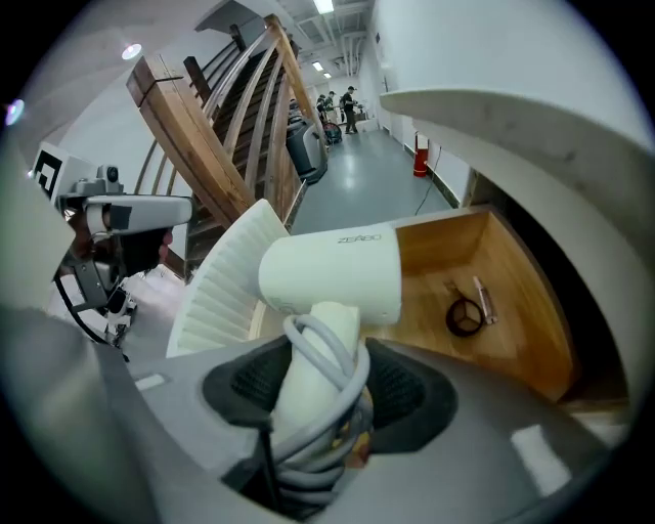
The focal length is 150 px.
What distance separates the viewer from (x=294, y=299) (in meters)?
0.104

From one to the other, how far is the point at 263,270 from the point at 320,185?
6.133 ft

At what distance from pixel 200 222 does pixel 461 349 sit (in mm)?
2171

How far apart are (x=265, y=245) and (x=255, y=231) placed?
0.020 m

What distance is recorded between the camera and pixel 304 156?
153.3 cm

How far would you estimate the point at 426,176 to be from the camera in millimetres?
1328

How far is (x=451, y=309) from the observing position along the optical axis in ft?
0.611

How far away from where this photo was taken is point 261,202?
0.164 m

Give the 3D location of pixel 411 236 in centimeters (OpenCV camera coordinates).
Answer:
(10.9, -3.1, 18.6)

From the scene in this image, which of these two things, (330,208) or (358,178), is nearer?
(330,208)

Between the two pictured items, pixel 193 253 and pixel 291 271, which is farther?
pixel 193 253

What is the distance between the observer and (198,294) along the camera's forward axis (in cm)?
11.0

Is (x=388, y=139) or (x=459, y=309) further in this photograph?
(x=388, y=139)

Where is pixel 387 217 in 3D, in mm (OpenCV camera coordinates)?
(463, -338, 1143)

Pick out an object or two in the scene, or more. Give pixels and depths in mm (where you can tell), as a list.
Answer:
- hair dryer (333, 271): 94 mm
- small clip (468, 311)

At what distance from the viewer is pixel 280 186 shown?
47.99 inches

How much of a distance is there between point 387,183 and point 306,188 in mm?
916

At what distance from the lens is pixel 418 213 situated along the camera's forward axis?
1074 millimetres
